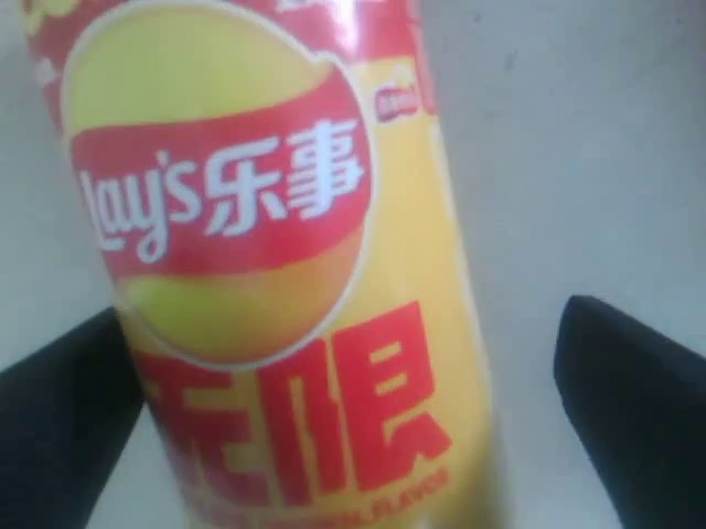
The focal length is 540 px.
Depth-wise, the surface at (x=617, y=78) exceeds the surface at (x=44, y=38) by 7.4cm.
